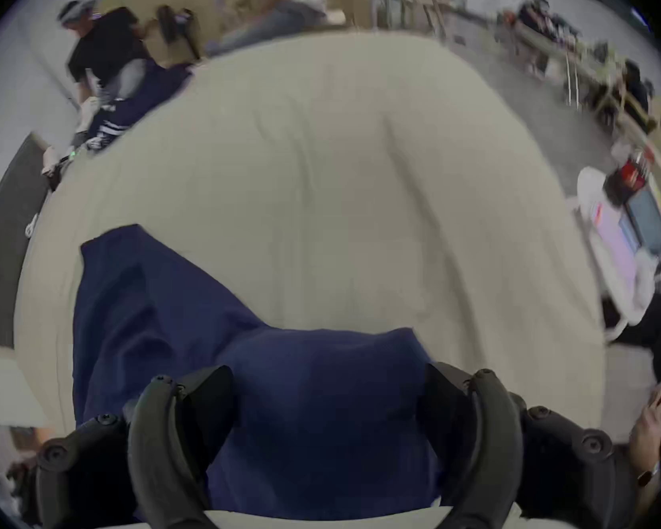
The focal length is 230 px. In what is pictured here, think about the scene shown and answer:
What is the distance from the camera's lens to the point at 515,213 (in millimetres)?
174

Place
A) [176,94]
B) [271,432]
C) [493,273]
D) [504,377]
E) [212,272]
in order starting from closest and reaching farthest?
[271,432] < [504,377] < [493,273] < [212,272] < [176,94]

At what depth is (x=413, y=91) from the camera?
0.843 ft

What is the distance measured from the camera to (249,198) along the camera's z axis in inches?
8.33

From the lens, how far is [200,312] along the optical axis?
15.5 centimetres

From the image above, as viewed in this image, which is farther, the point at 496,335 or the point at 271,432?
the point at 496,335

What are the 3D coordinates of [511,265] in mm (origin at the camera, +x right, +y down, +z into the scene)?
(159, 1, 158)

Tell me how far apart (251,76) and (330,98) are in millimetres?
224

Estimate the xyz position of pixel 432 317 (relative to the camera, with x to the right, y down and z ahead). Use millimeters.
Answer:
(75, 39, 154)

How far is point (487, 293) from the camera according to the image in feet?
0.504

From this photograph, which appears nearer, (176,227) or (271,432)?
(271,432)

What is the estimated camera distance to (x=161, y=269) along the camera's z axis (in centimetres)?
17.5

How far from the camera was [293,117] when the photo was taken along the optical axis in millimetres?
253

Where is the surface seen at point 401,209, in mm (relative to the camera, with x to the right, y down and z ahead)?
(62, -48, 188)

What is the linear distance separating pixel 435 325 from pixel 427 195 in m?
0.115

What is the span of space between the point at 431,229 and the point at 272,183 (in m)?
0.156

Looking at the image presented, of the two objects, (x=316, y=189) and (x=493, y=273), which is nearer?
(x=493, y=273)

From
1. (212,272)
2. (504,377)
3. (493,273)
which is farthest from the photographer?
(212,272)

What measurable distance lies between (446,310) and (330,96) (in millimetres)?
306

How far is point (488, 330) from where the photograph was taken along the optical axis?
0.473ft

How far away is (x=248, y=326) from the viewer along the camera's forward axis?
0.504ft

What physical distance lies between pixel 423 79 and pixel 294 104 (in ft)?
0.718

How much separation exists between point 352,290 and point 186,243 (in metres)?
0.175
